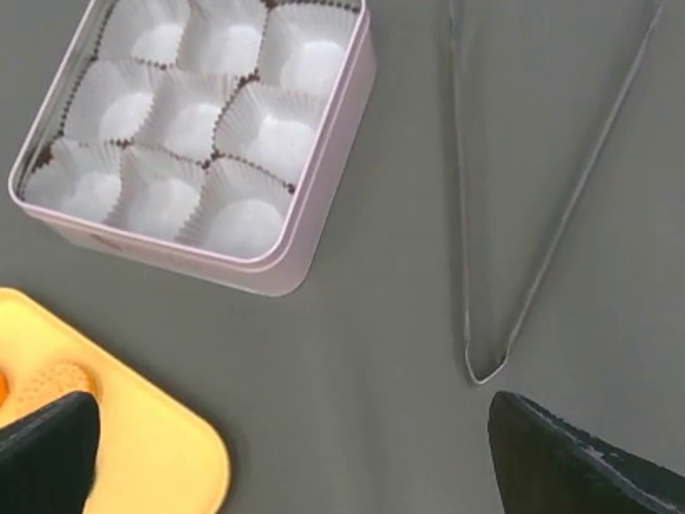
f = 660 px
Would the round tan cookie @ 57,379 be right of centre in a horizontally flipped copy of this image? Yes
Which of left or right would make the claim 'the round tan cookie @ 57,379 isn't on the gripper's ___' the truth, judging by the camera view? Right
